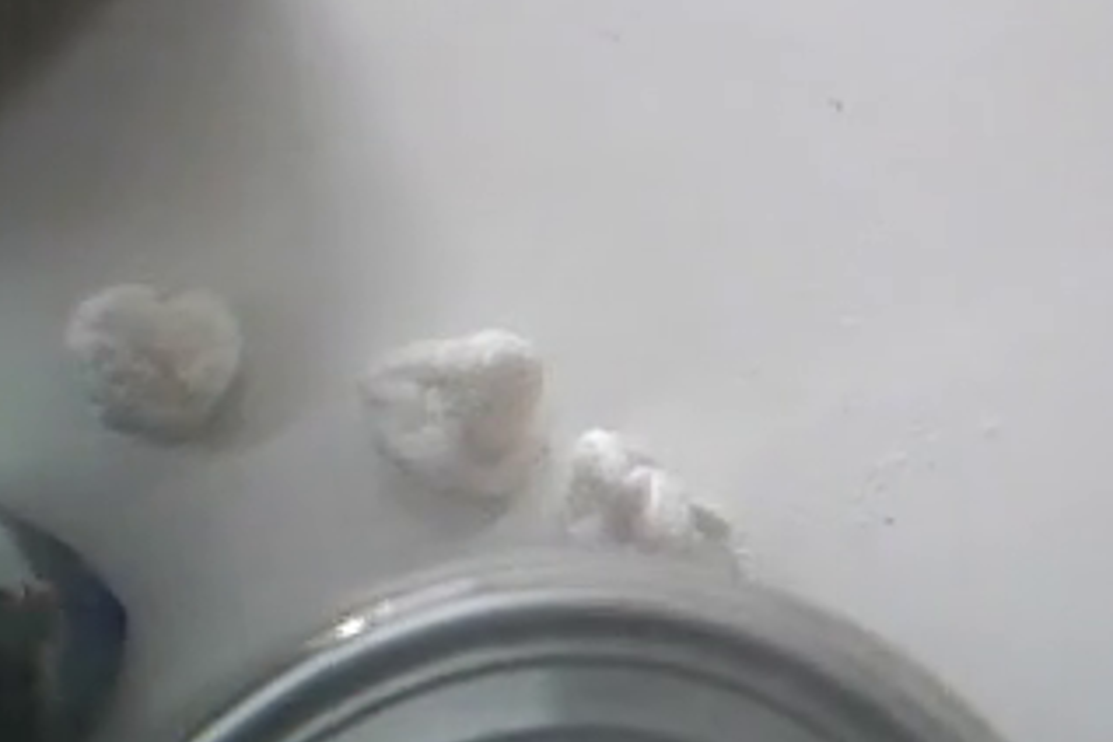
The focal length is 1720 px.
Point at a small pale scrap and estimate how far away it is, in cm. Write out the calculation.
Location: (159, 351)
Edges: (78, 362), (239, 362)
Size in pixels = 239 - 78 = 161 px
Actual size ≈ 2.0 cm
Depth = focal length * actual size / size in pixels = 1720 * 2.0 / 161 = 21.4 cm
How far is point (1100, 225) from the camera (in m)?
0.25
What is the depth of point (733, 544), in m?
0.23
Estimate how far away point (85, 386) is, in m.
0.22
